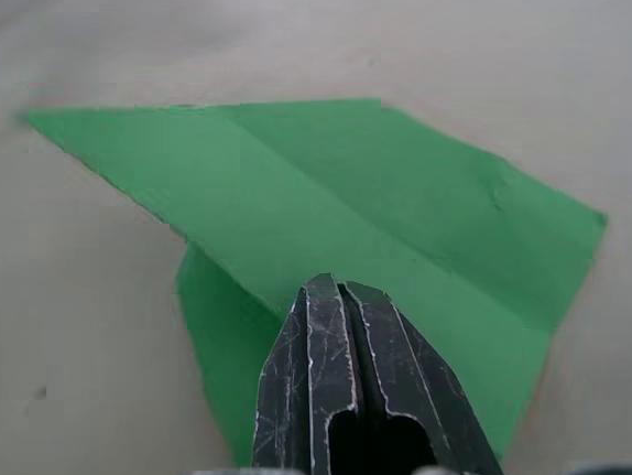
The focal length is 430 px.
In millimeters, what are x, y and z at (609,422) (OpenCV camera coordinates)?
(62, 39, 91)

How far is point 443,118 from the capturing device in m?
0.14

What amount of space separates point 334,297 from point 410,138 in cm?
7.6

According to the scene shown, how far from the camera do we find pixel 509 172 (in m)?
0.12

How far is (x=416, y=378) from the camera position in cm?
6.1

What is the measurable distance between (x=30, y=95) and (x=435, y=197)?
168 millimetres

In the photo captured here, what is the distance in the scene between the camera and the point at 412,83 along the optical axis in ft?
0.47

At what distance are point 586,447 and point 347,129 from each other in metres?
0.10

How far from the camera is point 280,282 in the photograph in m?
0.11

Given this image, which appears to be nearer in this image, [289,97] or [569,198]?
[569,198]

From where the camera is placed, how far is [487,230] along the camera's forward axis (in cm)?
11.7

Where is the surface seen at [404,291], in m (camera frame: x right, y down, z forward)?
(0.022, 0.014, 0.109)

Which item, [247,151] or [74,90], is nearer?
[247,151]

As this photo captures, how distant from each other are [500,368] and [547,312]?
0.02 metres

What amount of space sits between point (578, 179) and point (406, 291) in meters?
0.06

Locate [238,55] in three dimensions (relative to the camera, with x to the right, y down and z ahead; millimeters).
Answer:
(-30, -70, 166)

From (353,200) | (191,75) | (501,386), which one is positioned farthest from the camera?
(191,75)

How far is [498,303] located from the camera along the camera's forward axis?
4.24 inches

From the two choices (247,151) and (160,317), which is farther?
(247,151)

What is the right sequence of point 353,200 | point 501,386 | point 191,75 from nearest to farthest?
point 501,386
point 353,200
point 191,75

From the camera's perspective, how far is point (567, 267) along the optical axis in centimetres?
10.7

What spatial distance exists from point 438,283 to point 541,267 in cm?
2.7

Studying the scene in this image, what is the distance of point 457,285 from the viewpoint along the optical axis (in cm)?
11.0
